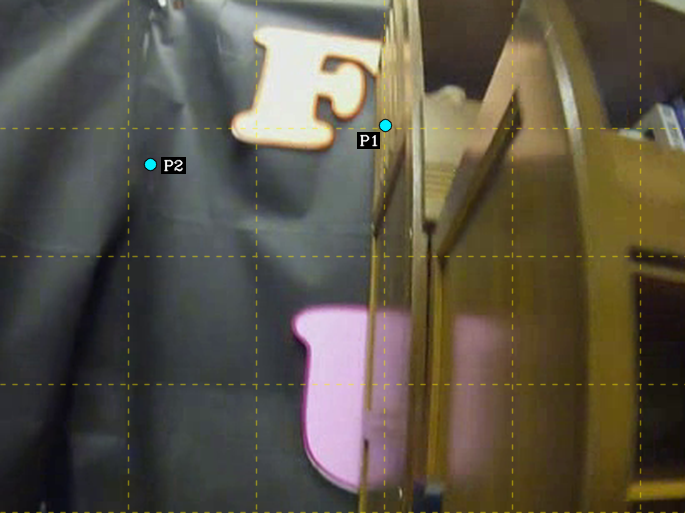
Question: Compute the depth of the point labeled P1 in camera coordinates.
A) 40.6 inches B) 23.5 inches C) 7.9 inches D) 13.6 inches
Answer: B

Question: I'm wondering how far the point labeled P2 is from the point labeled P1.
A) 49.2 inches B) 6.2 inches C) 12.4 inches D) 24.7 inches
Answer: C

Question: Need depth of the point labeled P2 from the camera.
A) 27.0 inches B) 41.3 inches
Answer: A

